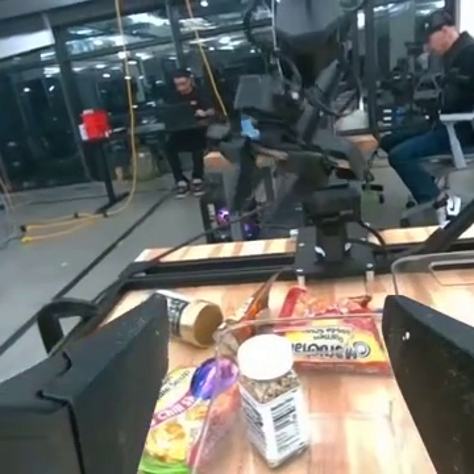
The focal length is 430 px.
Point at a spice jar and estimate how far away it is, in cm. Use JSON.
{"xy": [274, 406], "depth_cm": 34.8}
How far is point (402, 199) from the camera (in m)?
3.391
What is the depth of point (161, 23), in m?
4.402
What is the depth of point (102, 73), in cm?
465.1
